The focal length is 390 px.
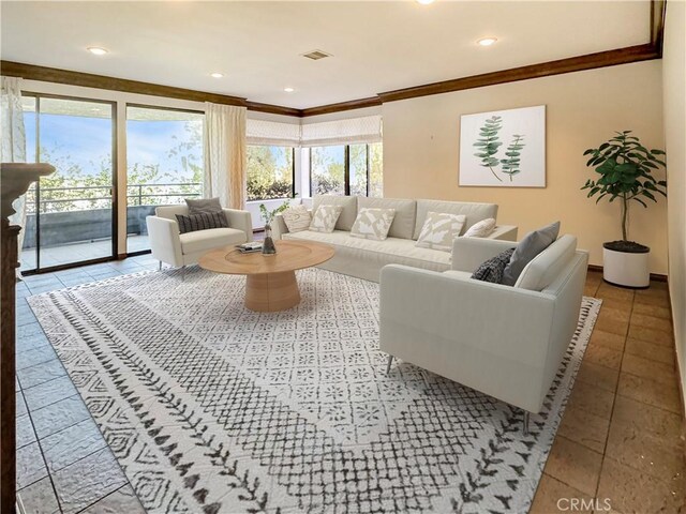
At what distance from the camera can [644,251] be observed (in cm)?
385

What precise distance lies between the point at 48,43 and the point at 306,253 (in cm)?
318

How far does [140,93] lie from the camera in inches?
212

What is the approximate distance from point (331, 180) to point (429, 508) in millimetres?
6829

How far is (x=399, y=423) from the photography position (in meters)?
1.89

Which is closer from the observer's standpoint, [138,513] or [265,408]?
[138,513]

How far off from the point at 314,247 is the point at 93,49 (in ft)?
9.76

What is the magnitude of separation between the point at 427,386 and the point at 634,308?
7.85ft

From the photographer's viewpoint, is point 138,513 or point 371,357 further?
point 371,357

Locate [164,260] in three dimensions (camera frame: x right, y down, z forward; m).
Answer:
(-2.13, 0.04, 4.62)

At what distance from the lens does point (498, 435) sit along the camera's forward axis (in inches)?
71.2

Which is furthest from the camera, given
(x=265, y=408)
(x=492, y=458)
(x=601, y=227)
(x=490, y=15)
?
(x=601, y=227)

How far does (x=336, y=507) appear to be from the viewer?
4.66 ft

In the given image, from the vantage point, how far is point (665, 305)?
11.3 feet

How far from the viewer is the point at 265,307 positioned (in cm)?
339

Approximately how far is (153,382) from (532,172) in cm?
462

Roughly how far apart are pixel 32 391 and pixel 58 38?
3202 mm

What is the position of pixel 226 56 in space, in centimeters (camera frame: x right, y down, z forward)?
(-123, -213, 411)

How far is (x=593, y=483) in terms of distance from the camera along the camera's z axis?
153cm

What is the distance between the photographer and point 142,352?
2.64 m

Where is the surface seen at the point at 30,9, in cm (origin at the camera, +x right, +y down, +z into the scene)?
(-237, -188, 294)

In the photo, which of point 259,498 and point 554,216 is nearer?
point 259,498

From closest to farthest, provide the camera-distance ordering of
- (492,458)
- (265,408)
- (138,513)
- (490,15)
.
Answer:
(138,513) → (492,458) → (265,408) → (490,15)
